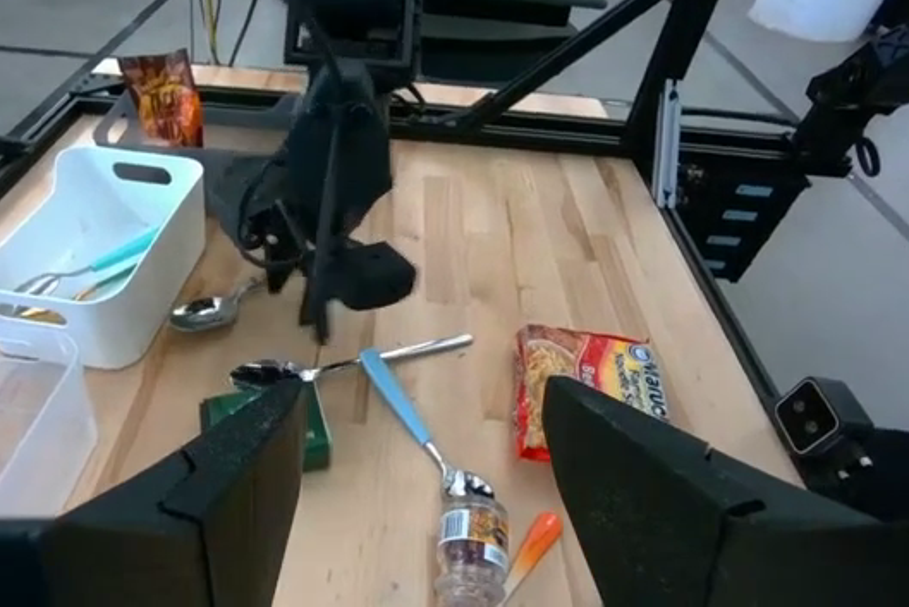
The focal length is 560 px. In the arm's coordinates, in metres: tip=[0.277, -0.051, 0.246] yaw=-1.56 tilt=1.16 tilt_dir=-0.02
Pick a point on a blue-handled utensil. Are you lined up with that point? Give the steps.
Blue-handled utensil: at (402, 413)
Where the gripper would land if lowered straight down: below the image
Gap right in the image ≈ 0.026 m
Gap up in the image ≈ 0.177 m
Image right, in the arm's axes = (cos(yaw), sin(yaw)) = (cos(-1.56), sin(-1.56)) = (0.011, -1.000)
Image up, in the arm's axes = (-sin(yaw), cos(yaw)) = (1.000, 0.011)
Move = gap right * image right + gap up * image up = 0.026 * (0.011, -1.000) + 0.177 * (1.000, 0.011) = (0.177, -0.024) m
New position = tip + move = (0.277, -0.051) + (0.177, -0.024) = (0.454, -0.075) m
Length of the move = sqrt(0.177^2 + (-0.024)^2) = 0.179 m
Lined up (within 0.02 m)? 0.179 >= 0.02, so no
